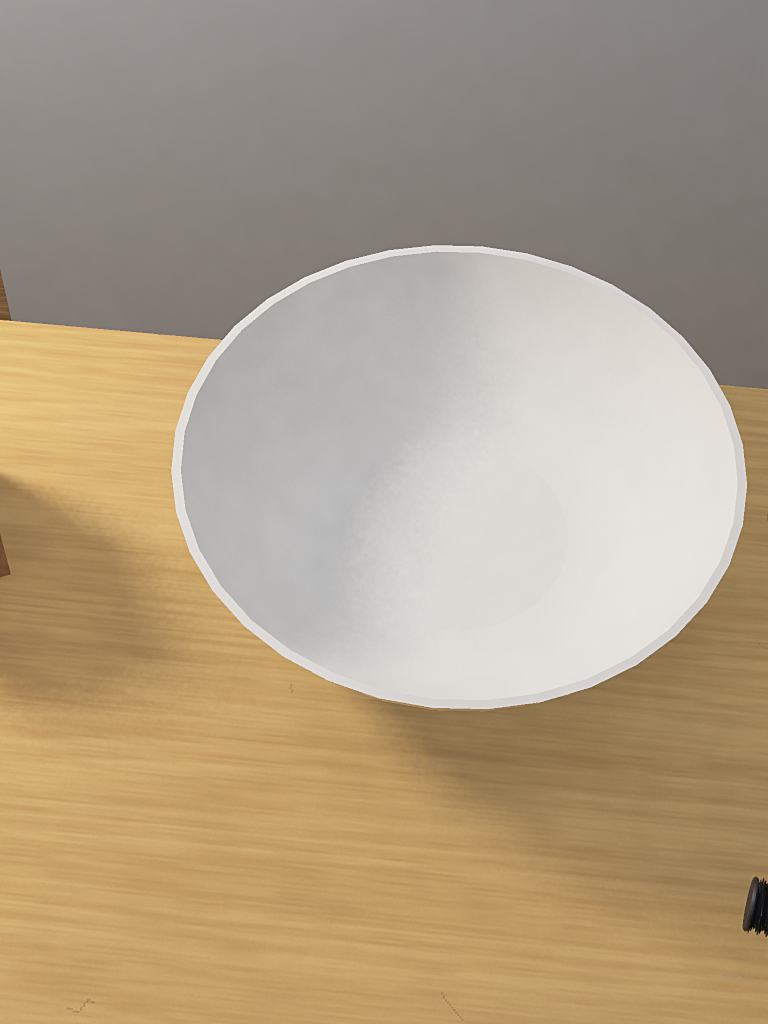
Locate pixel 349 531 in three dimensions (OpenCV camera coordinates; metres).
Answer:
(-0.012, 0.007, 0.657)

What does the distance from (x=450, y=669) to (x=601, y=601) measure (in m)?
0.057

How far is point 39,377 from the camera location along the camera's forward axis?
69.9 centimetres

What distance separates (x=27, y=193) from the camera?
117.3cm

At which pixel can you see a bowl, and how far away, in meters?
(459,477), 0.671 meters

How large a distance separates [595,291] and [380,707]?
0.164m

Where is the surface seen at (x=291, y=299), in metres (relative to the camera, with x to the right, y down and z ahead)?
(-0.032, -0.073, 0.662)

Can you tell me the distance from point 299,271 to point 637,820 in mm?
666

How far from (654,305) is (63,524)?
617 millimetres

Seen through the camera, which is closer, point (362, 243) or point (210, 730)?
point (210, 730)

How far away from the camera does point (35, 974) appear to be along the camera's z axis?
0.570 m

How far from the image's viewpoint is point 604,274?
3.866 ft

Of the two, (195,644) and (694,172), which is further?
(694,172)

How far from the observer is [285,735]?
2.022ft

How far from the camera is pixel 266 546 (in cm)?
64.1

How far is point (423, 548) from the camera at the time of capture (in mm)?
653

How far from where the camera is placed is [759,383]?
124.7 cm

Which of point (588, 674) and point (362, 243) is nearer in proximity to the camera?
point (588, 674)
